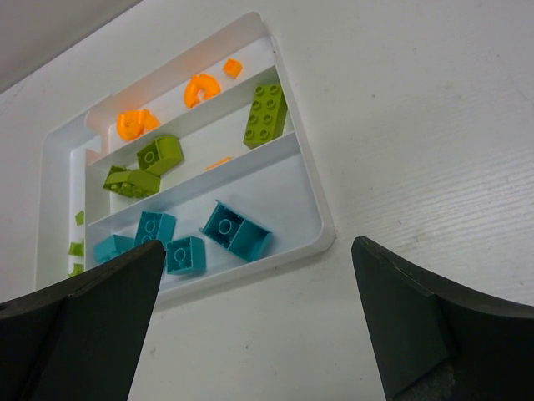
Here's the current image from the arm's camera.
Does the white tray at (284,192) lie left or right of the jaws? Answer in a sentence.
To line up with the white tray at (284,192), the gripper must shift right.
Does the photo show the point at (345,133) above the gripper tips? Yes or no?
Yes.
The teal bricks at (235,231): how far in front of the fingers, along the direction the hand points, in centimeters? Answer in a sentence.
To be level with the teal bricks at (235,231), the gripper must still advance 8.4 cm.
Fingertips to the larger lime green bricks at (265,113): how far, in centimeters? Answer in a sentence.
From the fingertips, the distance to the larger lime green bricks at (265,113) comes to 20.4 cm.
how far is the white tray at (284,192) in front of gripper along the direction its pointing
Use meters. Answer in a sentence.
The approach depth from the fingertips to the white tray at (284,192) is about 0.127 m.
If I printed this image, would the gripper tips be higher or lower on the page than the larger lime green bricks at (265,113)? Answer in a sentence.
In the image, the gripper tips appear lower than the larger lime green bricks at (265,113).
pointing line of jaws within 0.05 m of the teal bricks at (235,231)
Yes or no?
no
